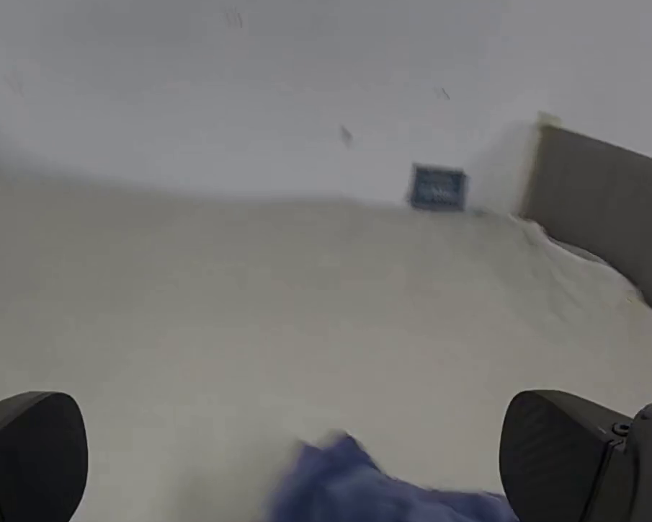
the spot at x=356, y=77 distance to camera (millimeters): 1038
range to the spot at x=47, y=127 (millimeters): 970
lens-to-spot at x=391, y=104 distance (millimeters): 1085
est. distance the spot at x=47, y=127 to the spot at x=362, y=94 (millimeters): 936
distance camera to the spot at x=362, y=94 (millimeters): 1061
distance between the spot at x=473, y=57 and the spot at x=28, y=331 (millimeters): 1244
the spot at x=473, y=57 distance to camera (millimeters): 1048
